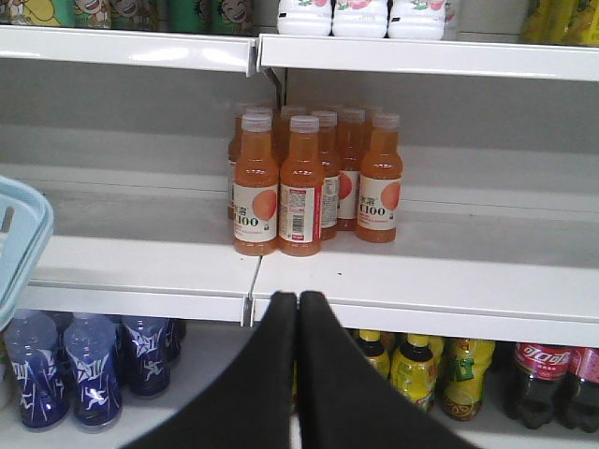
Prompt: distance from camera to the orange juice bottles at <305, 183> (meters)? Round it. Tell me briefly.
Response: Approximately 0.63 m.

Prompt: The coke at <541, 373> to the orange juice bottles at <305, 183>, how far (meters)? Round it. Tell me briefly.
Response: Just about 0.48 m.

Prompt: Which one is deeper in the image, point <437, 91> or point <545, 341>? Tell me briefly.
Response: point <437, 91>

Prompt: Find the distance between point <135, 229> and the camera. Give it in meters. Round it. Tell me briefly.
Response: It's 0.73 m away.

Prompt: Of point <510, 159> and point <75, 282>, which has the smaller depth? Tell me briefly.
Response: It's point <75, 282>.

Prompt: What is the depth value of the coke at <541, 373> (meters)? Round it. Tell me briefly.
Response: About 0.73 m.

